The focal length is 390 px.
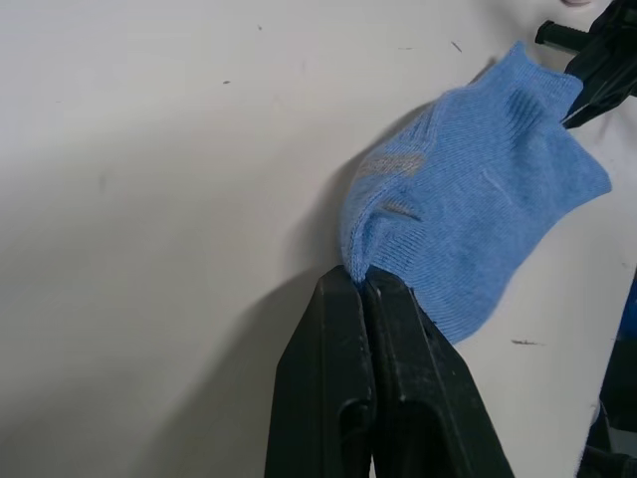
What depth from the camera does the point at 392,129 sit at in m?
0.134

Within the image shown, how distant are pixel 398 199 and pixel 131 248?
7.4 centimetres

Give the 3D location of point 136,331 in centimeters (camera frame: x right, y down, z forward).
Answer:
(-3.5, 1.8, 7.5)

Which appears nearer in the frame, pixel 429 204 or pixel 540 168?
pixel 429 204

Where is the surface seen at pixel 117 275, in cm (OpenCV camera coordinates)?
(-4.0, 0.7, 7.7)

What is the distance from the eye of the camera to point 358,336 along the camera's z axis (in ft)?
0.220

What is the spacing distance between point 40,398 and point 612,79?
0.268 m

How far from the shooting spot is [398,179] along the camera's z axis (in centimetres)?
11.6

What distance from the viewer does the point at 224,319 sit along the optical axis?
0.280ft

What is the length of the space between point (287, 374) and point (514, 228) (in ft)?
0.397

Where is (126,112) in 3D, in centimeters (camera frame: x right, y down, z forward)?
(-4.4, -2.9, 8.9)

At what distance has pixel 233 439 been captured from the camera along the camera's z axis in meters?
0.077

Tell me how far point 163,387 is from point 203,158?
52 millimetres

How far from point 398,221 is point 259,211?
0.040 metres

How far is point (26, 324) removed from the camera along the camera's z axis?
0.067 m

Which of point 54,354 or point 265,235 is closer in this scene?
point 54,354

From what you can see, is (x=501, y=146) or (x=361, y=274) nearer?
(x=361, y=274)

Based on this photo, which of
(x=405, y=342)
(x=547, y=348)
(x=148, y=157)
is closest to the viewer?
(x=405, y=342)

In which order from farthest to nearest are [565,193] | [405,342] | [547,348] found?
1. [565,193]
2. [547,348]
3. [405,342]

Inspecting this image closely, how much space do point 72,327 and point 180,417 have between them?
0.085 ft

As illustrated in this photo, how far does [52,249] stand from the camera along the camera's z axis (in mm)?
72

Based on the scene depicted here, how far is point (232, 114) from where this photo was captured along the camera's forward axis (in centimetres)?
10.5

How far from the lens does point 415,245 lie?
116mm
